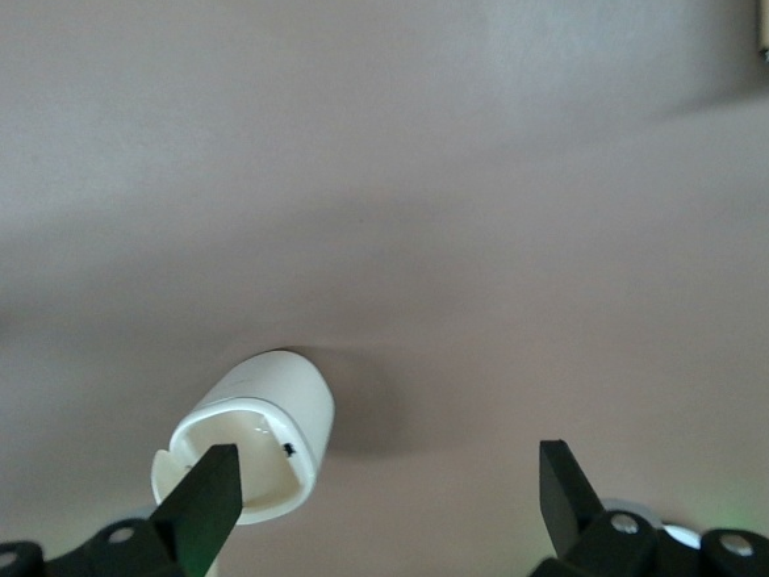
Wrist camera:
The Euclidean distance from the gripper fingertips to the trash can near (258, 434) is 399 millimeters.
